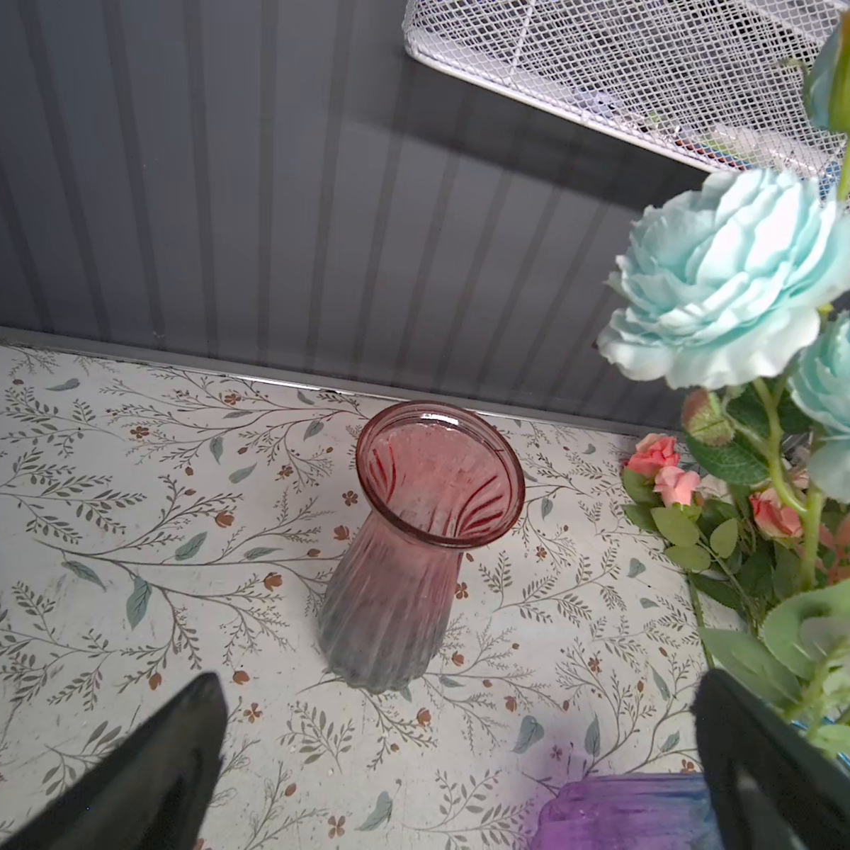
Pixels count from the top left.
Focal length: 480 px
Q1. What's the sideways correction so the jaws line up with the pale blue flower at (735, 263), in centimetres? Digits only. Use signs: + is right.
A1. +7.3

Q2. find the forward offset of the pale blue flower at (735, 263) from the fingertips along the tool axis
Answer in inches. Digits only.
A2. 2.6

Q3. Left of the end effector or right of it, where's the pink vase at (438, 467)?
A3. left

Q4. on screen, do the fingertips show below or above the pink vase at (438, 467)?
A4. Below.

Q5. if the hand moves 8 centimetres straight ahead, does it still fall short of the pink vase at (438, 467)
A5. Yes.

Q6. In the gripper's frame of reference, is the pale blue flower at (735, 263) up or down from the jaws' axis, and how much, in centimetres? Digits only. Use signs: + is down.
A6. -6.7

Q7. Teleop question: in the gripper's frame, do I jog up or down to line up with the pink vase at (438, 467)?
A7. down

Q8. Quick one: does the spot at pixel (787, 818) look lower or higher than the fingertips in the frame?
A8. Lower.

